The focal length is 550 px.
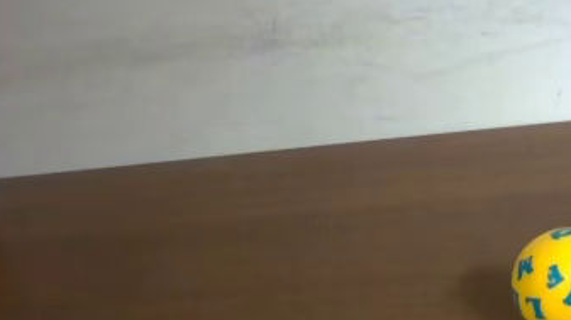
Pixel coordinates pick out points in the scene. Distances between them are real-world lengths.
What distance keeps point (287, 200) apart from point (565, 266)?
12.09 inches

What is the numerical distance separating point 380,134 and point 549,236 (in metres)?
0.345

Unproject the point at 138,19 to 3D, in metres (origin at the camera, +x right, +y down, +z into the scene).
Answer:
(-0.154, -0.150, 0.648)

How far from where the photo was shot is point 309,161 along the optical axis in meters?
0.626

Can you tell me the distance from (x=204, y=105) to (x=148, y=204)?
0.443ft

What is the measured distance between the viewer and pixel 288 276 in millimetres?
434

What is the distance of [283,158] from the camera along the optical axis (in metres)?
0.649

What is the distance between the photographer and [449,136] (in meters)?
0.612

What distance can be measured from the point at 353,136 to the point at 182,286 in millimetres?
283

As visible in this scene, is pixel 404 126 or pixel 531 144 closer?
pixel 531 144

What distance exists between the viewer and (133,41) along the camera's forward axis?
65.8cm

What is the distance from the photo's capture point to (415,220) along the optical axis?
467 mm

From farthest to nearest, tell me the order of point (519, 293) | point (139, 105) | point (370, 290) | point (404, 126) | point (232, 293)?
point (139, 105) > point (404, 126) > point (232, 293) > point (370, 290) > point (519, 293)

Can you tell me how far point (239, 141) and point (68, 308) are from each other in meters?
0.284

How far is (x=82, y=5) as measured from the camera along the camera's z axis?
0.656 metres

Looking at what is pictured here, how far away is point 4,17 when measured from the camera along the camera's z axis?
0.682 meters

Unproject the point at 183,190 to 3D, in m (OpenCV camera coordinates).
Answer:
(-0.105, 0.034, 0.621)

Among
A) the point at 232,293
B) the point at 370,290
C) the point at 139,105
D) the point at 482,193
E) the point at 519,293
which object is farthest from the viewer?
the point at 139,105

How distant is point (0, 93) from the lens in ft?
2.360

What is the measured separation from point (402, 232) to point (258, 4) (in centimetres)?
30.2

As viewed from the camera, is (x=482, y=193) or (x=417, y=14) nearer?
(x=482, y=193)

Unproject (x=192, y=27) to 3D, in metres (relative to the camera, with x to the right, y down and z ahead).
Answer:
(-0.096, -0.141, 0.639)

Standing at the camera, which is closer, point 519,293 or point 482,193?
point 519,293
